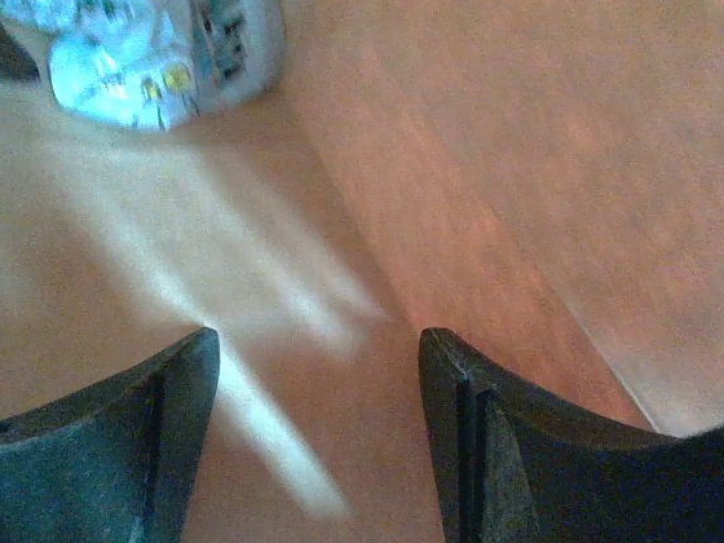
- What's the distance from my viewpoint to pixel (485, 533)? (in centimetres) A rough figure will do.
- 9cm or so.
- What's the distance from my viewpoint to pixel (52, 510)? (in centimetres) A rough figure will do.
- 6cm or so.
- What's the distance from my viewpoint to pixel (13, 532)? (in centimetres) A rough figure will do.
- 6cm or so.
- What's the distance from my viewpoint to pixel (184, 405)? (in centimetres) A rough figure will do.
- 11cm or so.
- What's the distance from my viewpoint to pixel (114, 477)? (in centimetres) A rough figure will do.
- 8cm or so.
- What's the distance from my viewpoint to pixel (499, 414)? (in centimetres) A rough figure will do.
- 8cm or so.
